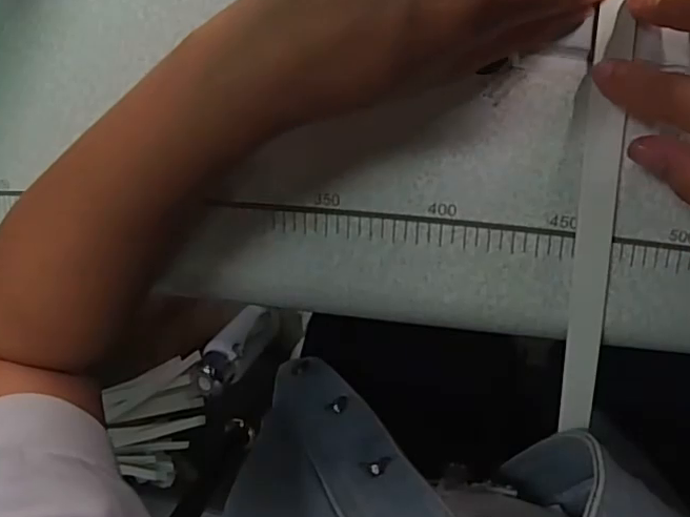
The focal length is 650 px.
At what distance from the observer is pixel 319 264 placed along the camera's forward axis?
289 mm

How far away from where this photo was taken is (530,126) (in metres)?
0.243

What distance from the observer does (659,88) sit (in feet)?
0.613

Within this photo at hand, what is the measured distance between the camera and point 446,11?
0.169 m

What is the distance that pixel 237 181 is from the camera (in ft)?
0.939

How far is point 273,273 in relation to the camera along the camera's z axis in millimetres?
298

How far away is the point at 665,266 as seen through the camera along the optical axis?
241 mm

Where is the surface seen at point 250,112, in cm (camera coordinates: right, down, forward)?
(-3.3, -4.7, 20.9)

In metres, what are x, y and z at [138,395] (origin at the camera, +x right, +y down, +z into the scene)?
(-0.313, 0.184, 0.895)

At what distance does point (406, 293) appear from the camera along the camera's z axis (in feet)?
0.921

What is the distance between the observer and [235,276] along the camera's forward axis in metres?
0.304
